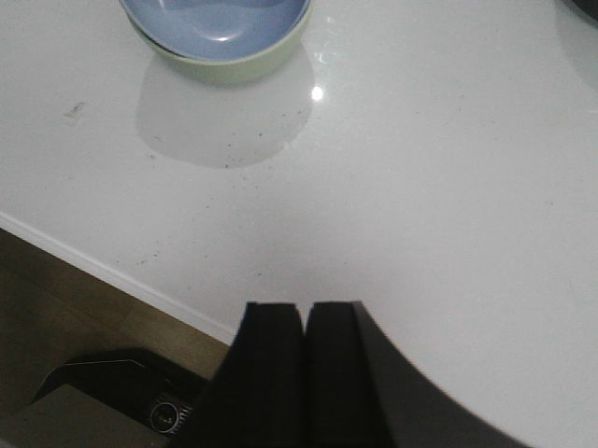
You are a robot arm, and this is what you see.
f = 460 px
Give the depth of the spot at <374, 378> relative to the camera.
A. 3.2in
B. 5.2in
A
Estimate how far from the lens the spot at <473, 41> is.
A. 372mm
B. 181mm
A
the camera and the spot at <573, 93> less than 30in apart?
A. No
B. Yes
B
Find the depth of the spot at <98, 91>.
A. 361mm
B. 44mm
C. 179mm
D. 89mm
A
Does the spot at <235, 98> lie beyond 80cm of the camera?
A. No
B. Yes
A
